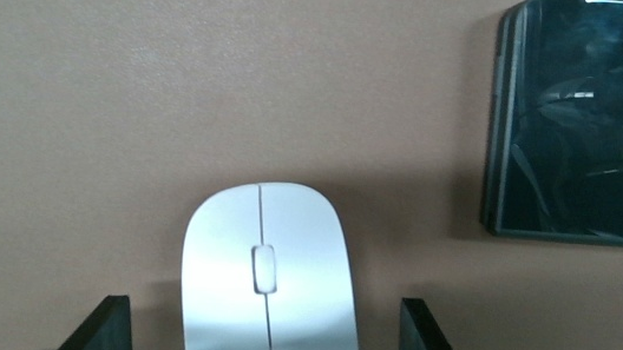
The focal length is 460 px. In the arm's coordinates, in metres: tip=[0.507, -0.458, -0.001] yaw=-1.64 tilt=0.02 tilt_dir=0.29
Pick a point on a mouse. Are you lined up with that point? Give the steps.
Mouse: at (266, 277)
Going straight down, the gripper lands at: (266, 308)
Offset right in the picture ~ 0.001 m
Offset up in the picture ~ 0.019 m
Picture right, in the arm's axes = (cos(yaw), sin(yaw)) = (cos(-1.64), sin(-1.64)) = (-0.069, -0.998)
Picture up, in the arm's axes = (-sin(yaw), cos(yaw)) = (0.998, -0.069)
Move = offset right * picture right + offset up * picture up = 0.001 * (-0.069, -0.998) + 0.019 * (0.998, -0.069) = (0.019, -0.002) m
Target = tip + move = (0.507, -0.458) + (0.019, -0.002) = (0.526, -0.460) m
Length of the move = sqrt(0.019**2 + (-0.002)**2) = 0.019 m
Lined up (within 0.02 m)? 0.019 < 0.02, so yes
